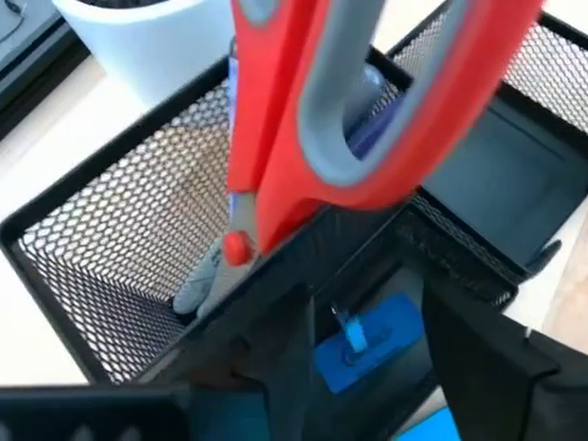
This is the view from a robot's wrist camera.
> Tell me the depth offset from the scissors at [338, 110] to the spot at [47, 371].
(A) 114 mm
(B) 39 mm
(C) 66 mm
(D) 197 mm
A
> What's the depth to the spot at [485, 380]?
(A) 68 mm
(B) 107 mm
(C) 27 mm
(D) 43 mm
A
> Length of the straight line joining the spot at [271, 162] and the scissors at [338, 110]?
(A) 22 mm
(B) 5 mm
(C) 11 mm
(D) 3 mm
A
> What distance is the spot at [249, 210] from the camera at?
(A) 28 mm
(B) 106 mm
(C) 15 mm
(D) 55 mm
B
> Of the spot at [67, 90] and the spot at [54, 364], which is a longer way from the camera?
(A) the spot at [54, 364]
(B) the spot at [67, 90]
B
> What's the camera depth reading for the spot at [259, 290]?
(A) 102 mm
(B) 49 mm
A
